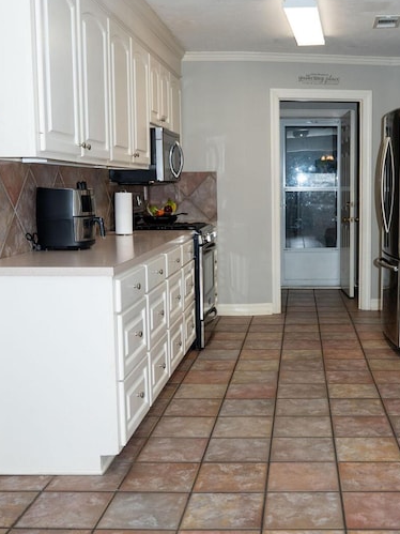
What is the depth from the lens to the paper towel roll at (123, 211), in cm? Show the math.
Opposite edges: (123, 191), (123, 236)
Physical size across the view ≈ 28.5 cm
Size in the image = 236 - 191 = 45 px
Focal length ≈ 670 px
Depth = focal length * physical size / size in the image = 670 * 28.5 / 45 = 424.3 cm
